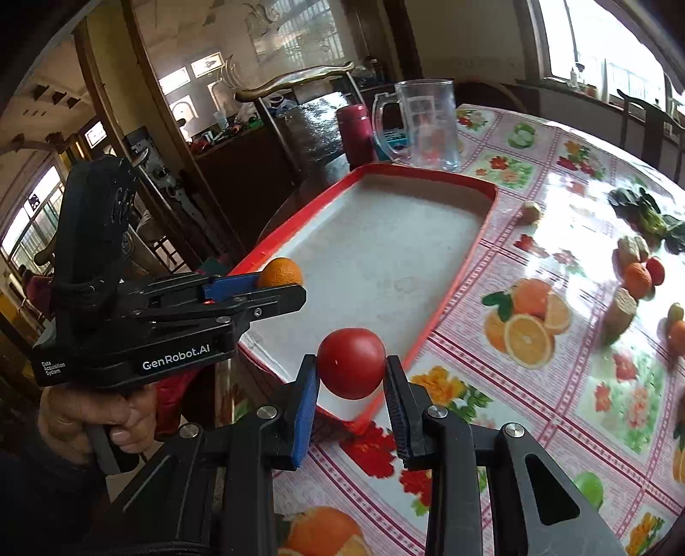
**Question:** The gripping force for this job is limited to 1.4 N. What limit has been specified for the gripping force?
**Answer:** The gripping force is limited to 1.4 N.

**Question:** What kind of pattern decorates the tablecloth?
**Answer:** The tablecloth is printed with fruit and flowers arranged in panels separated by pinkish-red bands.

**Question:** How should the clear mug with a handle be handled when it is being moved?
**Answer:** It should be held securely by its handle or body and set down gently, as it may be breakable.

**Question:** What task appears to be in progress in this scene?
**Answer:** Picking up produce with handheld grippers

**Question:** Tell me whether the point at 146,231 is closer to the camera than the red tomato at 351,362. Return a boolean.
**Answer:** false

